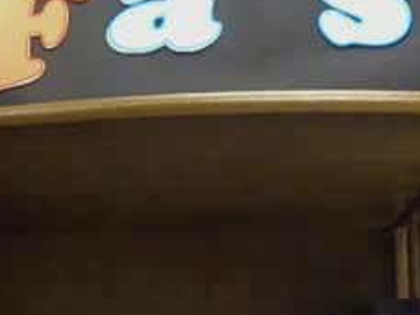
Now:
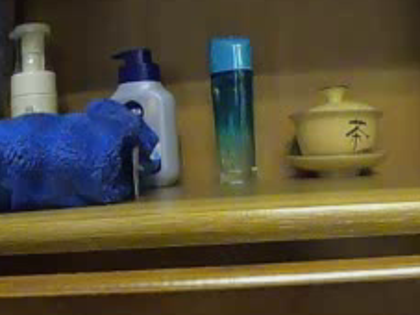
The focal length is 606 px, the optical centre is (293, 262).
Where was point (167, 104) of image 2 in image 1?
out of view
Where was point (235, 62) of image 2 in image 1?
out of view
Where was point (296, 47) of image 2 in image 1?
out of view
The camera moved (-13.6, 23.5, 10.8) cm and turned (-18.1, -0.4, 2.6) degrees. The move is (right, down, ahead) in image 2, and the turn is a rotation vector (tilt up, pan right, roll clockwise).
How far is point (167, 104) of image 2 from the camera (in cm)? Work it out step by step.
Same point in image 1: out of view, so can't triangulate
Depth ~ 55.1 cm
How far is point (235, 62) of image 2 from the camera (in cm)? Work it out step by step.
Same point in image 1: out of view, so can't triangulate
Depth ~ 52.9 cm
